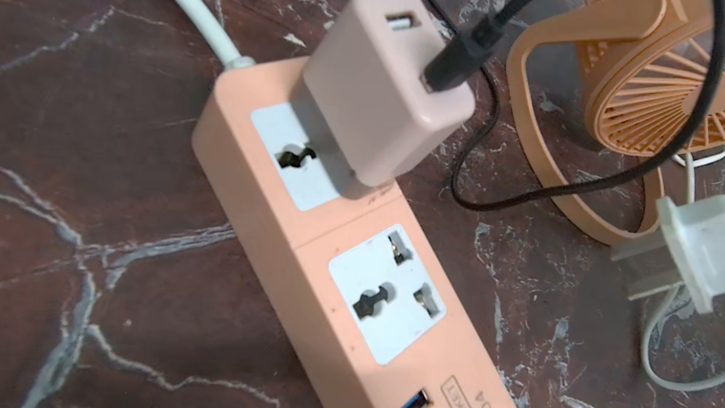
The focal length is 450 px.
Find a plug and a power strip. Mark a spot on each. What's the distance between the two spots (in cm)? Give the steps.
Plug: pixel (388, 120), depth ~ 11.9 cm
Power strip: pixel (397, 364), depth ~ 13.7 cm
Difference across the image ~ 6.5 cm
Depth difference = 13.7 - 11.9 = 1.8 cm
Straight-line distance = sqrt(difference across the image**2 + depth difference**2) = sqrt(6.5**2 + 1.8**2) = 6.7 cm
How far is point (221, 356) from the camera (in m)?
0.140
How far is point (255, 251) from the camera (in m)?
0.149
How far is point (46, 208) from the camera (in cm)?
12.9
